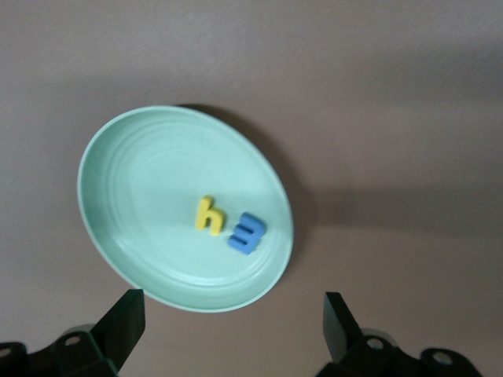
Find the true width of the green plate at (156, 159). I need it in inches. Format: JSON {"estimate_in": 7.7}
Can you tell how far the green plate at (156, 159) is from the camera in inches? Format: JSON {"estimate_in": 10.7}
